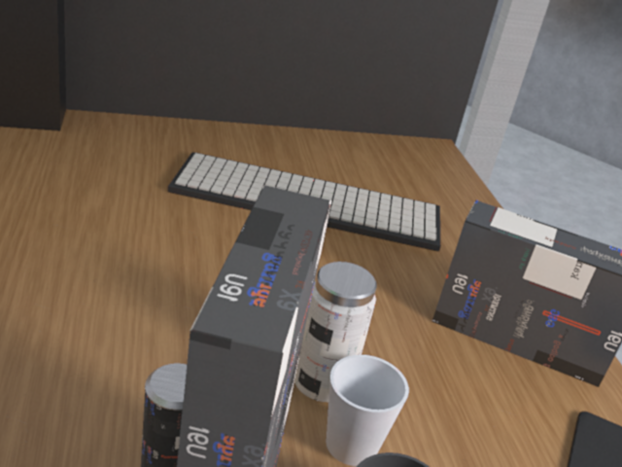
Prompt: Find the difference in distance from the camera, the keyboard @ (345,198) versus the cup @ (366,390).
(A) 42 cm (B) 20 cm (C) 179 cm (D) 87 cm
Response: (A)

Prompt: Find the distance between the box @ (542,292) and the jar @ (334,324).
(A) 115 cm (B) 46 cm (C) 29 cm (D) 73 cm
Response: (C)

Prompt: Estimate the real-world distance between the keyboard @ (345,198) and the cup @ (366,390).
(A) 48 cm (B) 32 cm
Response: (A)

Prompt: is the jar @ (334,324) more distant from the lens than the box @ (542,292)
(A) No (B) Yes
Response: (A)

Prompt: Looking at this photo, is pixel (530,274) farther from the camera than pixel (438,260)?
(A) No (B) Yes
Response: (A)

